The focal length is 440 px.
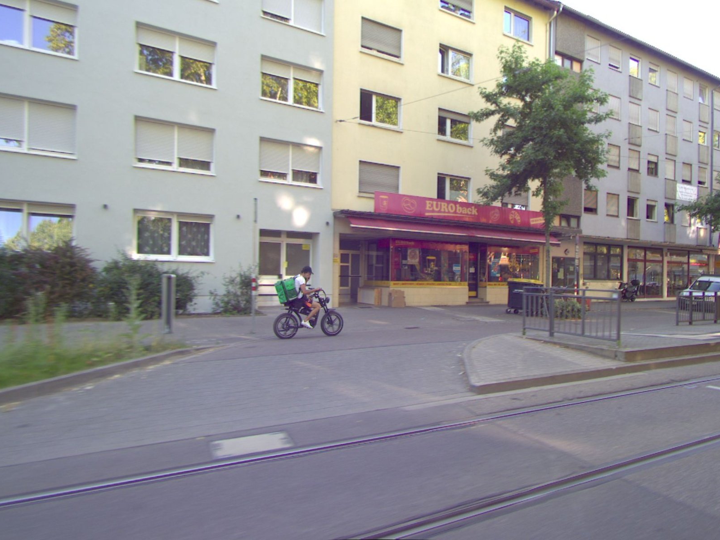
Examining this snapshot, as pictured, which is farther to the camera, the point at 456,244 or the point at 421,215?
the point at 456,244

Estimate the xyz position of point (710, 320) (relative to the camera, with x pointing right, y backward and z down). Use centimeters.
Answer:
(1003, -1216, 138)

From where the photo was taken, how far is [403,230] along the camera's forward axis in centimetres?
1725

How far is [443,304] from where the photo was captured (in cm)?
1810

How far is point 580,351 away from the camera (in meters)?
7.45

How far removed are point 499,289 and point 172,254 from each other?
47.9ft

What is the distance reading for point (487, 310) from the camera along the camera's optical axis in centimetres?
1638

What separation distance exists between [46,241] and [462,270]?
618 inches

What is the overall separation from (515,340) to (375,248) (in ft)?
39.0

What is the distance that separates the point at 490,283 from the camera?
69.5ft

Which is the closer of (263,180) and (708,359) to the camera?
(708,359)

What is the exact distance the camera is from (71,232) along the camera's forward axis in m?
13.5

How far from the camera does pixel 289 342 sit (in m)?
8.41

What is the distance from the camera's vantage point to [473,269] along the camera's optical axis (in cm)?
2133

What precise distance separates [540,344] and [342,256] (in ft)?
43.4

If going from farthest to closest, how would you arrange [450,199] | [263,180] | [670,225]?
1. [670,225]
2. [450,199]
3. [263,180]

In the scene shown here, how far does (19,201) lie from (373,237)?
12.9 metres

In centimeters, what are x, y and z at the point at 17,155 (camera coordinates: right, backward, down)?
(-953, -1290, -308)

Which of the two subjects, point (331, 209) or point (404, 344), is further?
point (331, 209)

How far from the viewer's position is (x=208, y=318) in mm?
12495

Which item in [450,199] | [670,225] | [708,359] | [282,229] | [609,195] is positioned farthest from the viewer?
[670,225]

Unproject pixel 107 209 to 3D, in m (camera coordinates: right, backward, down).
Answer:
(-7.64, -13.89, -1.76)

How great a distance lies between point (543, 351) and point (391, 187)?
12454 millimetres
